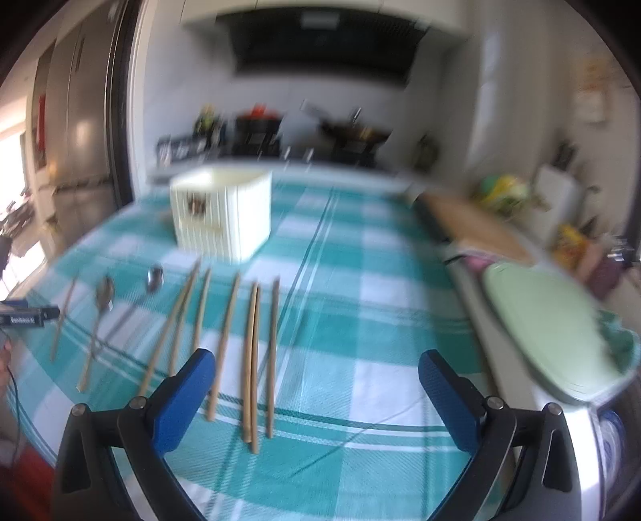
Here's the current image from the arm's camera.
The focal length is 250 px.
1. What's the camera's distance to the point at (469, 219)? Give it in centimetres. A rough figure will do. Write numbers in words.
Forty-seven centimetres.
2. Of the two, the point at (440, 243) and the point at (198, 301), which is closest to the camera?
The point at (198, 301).
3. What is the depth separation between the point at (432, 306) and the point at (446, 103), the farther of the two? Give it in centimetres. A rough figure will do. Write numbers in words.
Forty-eight centimetres.
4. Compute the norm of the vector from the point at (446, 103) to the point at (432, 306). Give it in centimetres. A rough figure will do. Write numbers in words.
One hundred eight centimetres.
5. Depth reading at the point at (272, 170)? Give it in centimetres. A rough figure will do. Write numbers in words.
Seventy-six centimetres.
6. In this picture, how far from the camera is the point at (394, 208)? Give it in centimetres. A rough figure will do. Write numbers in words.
Sixty-nine centimetres.
